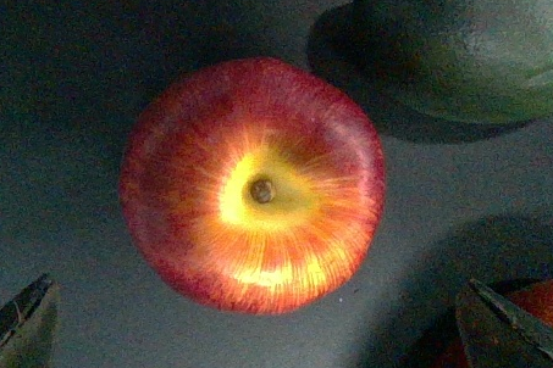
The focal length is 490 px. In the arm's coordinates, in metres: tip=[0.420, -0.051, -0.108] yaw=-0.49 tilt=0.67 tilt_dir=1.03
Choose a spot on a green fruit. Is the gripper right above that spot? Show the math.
Green fruit: at (480, 29)
Going straight down, the gripper lands at: (241, 287)
Error right in the image ~ 0.074 m
Error up in the image ~ 0.080 m
Image right, in the arm's axes = (cos(yaw), sin(yaw)) = (cos(-0.49), sin(-0.49)) = (0.882, -0.471)
Image up, in the arm's axes = (-sin(yaw), cos(yaw)) = (0.471, 0.882)
Move = error right * image right + error up * image up = 0.074 * (0.882, -0.471) + 0.080 * (0.471, 0.882) = (0.103, 0.036) m
Goal = tip + move = (0.420, -0.051) + (0.103, 0.036) = (0.523, -0.015) m
Length of the move = sqrt(0.103**2 + 0.036**2) = 0.109 m
Lined up (within 0.02 m)? 0.109 >= 0.02, so no
